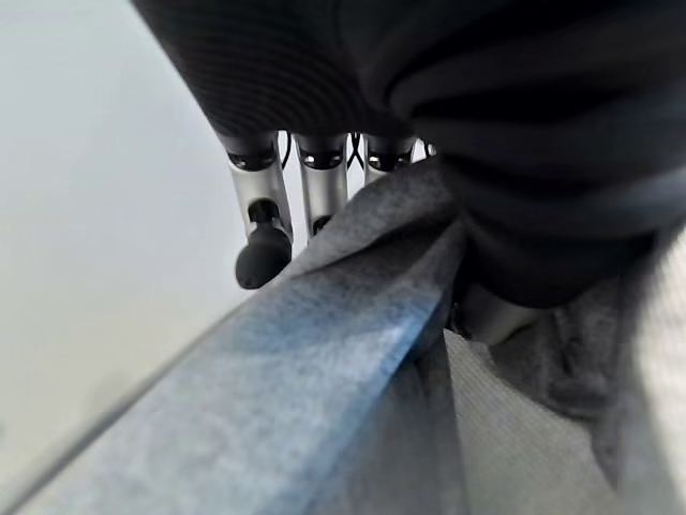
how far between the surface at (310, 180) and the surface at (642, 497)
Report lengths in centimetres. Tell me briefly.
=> Straight-line distance, the surface at (310, 180) to the surface at (642, 497): 14.2cm.
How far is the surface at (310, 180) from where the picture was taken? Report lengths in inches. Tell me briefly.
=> Measured from the camera, the surface at (310, 180) is 5.9in away.
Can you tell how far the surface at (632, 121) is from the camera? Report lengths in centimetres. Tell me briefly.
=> The z-distance from the camera to the surface at (632, 121) is 4.7cm.
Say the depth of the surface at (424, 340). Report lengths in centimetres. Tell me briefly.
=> From where the picture was taken, the surface at (424, 340) is about 9.1cm away.
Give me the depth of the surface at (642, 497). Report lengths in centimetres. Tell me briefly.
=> Seen from the camera, the surface at (642, 497) lies at a depth of 6.7cm.
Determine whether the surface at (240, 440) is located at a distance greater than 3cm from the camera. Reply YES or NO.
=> YES
